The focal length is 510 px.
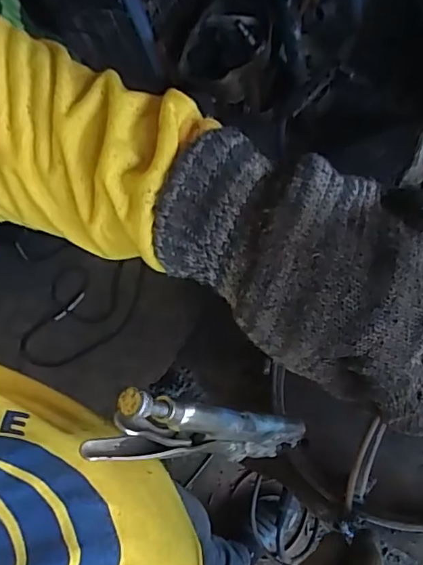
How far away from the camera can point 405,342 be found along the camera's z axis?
219mm

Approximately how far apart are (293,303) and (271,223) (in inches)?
1.38

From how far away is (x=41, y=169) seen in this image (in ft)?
0.872

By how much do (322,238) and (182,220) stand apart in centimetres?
6.2

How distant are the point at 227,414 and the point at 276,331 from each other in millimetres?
55

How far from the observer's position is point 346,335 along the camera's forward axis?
0.220 meters

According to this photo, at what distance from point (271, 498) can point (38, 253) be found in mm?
964

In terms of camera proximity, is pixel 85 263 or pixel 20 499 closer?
pixel 20 499

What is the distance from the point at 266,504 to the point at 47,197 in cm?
100.5

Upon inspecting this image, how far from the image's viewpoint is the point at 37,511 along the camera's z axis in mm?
235

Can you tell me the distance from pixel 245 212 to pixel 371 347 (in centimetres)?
8.2

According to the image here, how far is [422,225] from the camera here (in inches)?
9.31

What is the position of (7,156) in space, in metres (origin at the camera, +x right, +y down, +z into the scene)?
(-0.085, -0.050, 0.268)

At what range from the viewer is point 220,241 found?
9.44 inches

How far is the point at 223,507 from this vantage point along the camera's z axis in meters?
1.102

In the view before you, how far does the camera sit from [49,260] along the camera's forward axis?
1.613 m

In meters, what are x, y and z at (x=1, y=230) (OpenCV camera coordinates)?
(-0.546, -0.107, 1.611)

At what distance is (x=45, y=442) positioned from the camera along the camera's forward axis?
0.864 ft

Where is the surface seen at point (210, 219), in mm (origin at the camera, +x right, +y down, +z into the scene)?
(3, -24, 239)
